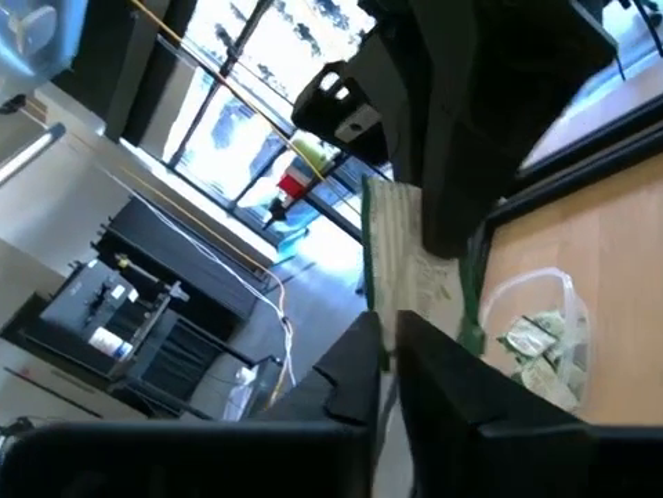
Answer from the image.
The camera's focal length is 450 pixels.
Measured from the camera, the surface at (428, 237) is 0.13 m away.
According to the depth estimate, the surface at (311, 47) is 3.10 m from the camera.
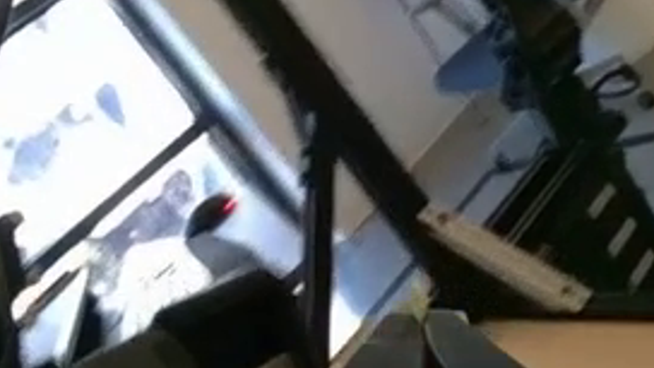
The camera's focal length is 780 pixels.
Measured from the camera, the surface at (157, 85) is 3.48 m away.
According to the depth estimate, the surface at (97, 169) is 3.37 m from the camera.
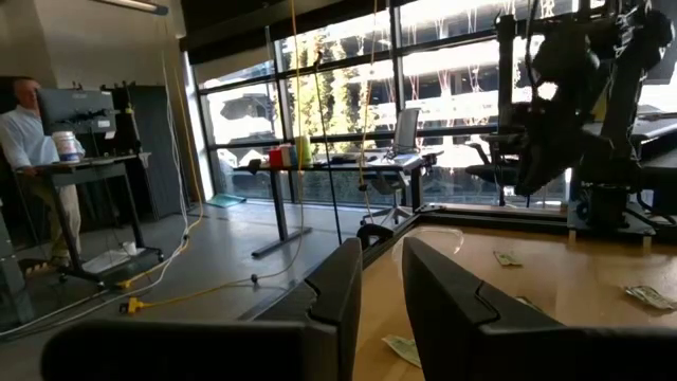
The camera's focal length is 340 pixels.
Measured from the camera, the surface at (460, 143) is 3.02 m away.
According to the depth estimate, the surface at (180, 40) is 4.19 m from the camera.
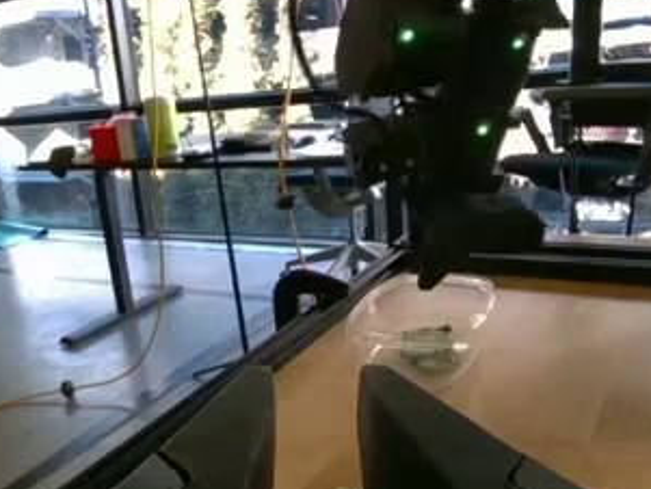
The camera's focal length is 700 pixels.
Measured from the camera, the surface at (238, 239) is 3.66 m away.
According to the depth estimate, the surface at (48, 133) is 4.09 m from the camera.
